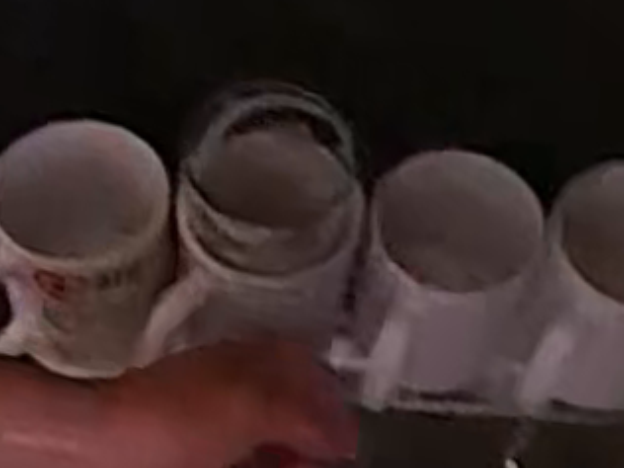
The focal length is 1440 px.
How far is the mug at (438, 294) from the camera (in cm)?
65.8
